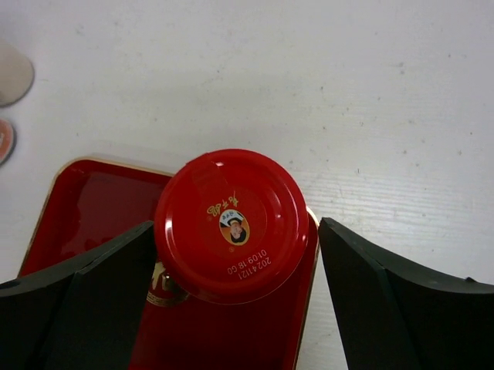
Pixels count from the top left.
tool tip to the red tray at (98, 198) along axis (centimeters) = 9.3
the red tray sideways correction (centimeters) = left 13.4
